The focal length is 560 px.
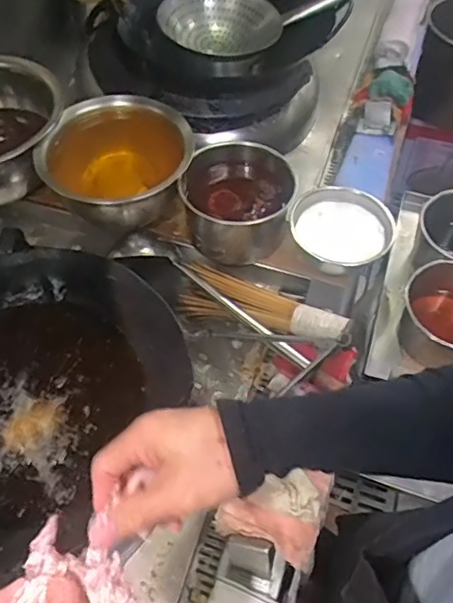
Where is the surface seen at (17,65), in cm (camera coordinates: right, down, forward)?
(-39.2, -44.3, 100.7)

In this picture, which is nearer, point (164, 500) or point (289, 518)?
point (164, 500)

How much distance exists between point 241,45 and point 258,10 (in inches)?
3.16

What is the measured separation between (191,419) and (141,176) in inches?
26.46

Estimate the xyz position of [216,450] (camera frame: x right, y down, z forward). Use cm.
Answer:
(-0.7, 10.1, 38.5)

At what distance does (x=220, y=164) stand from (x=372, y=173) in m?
0.334

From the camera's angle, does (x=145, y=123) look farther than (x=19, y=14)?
No

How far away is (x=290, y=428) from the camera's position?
0.422m

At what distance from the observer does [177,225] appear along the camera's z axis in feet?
3.300

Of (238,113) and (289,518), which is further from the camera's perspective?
(238,113)

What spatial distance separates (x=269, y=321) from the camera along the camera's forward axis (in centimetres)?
87.2

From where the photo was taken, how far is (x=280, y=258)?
3.189ft

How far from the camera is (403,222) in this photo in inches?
41.94

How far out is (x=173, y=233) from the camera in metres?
1.013

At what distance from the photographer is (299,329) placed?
85.0 cm

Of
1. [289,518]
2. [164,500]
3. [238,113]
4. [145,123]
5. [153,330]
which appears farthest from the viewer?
[238,113]

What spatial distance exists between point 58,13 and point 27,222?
23.54 inches

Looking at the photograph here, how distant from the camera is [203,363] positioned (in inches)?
36.72

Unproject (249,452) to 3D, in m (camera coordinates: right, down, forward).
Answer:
(0.015, 0.103, 0.388)

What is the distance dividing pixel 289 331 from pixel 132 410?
0.870 ft

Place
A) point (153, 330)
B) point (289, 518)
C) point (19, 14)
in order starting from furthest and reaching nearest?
point (19, 14) > point (153, 330) > point (289, 518)

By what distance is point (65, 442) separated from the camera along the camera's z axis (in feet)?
2.453

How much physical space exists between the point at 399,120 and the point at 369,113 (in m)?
0.062
